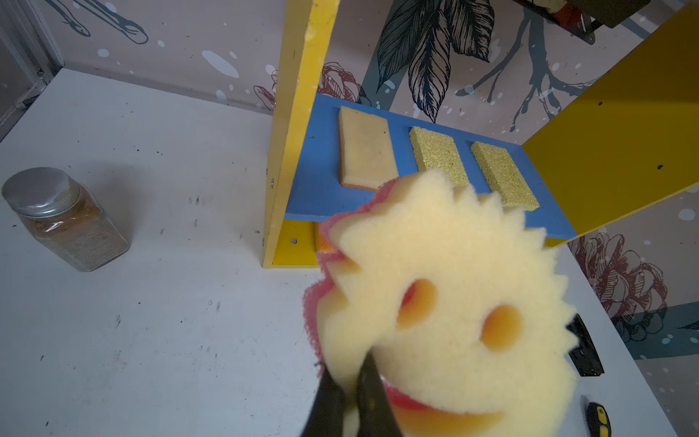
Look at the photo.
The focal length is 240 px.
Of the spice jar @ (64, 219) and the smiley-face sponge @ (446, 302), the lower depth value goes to the smiley-face sponge.
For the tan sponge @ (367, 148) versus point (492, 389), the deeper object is the tan sponge @ (367, 148).
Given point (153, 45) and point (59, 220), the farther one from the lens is point (153, 45).
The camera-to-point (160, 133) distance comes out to 40.6 cm.
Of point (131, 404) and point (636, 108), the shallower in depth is point (131, 404).
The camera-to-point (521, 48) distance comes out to 51.5 cm.
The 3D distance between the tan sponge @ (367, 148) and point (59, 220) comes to 31.0 cm.
